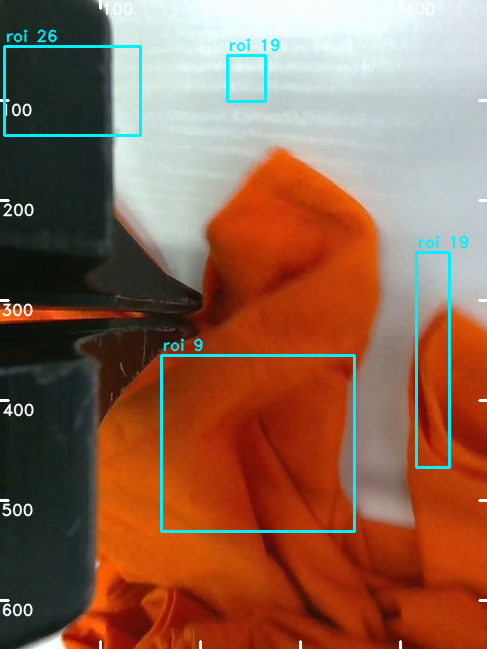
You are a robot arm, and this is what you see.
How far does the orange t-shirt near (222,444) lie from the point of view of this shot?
141 millimetres or so.
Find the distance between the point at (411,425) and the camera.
The depth is 132 millimetres.
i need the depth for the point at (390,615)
About 153 millimetres.
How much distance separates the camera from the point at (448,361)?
I'd say 127 millimetres.
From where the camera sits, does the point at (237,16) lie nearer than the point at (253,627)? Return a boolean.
True
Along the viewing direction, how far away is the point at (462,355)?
I'd estimate 124 millimetres.
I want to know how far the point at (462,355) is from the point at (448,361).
approx 4 millimetres
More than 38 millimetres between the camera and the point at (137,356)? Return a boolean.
True
